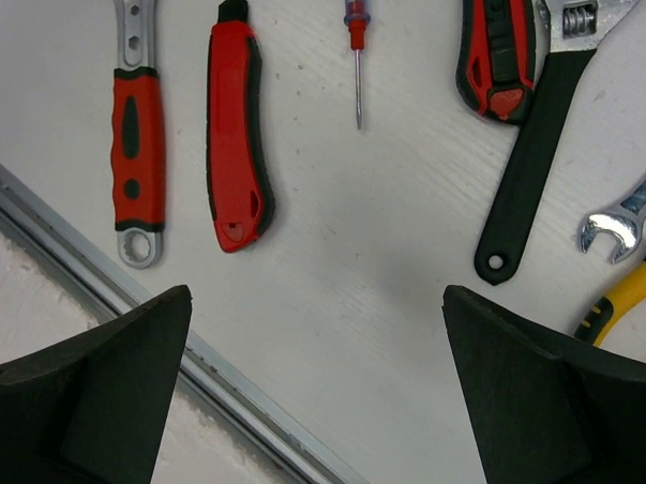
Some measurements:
(1) Determine if the wrench at <622, 218> is positioned left of the end effector.
Solution: no
(2) From the wrist camera, does the spanner at <580, 14> show up left or right of the gripper?
Solution: right
(3) right shift needed to reach the yellow-handled pliers?
Solution: yes
(4) Tell me how much farther the gripper must advance to line up with the spanner at <580, 14>.
Solution: 14.6 cm
